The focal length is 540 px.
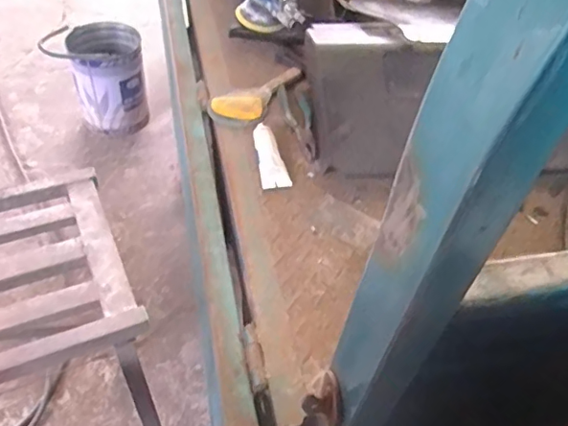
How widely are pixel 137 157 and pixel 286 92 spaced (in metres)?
1.115

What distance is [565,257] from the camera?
34.9cm

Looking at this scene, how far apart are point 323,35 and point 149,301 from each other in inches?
38.83

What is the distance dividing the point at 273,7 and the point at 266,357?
801mm

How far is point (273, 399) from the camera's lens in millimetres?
707

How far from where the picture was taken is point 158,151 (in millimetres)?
2101

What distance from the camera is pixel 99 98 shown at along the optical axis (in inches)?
79.27

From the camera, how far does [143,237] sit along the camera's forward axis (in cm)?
179.7

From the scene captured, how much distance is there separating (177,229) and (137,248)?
0.482 ft

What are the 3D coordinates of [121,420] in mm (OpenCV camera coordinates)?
(-410, 522, 1362)

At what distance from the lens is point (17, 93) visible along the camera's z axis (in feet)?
7.572

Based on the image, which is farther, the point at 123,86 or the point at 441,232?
the point at 123,86

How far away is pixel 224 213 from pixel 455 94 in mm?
721

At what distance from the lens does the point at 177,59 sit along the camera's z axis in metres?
1.225

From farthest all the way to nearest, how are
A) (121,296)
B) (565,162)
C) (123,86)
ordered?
(123,86) > (565,162) > (121,296)

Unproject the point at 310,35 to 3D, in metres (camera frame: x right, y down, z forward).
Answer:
(0.052, -0.341, 1.035)

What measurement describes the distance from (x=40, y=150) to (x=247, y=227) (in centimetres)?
148.7

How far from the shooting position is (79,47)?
6.719ft

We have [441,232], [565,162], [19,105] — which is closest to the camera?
[441,232]

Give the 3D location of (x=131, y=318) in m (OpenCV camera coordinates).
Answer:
(-0.217, 0.149, 0.768)

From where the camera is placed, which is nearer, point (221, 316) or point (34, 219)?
point (221, 316)

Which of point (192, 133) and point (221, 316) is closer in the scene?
point (221, 316)

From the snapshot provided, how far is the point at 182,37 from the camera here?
1.249 metres
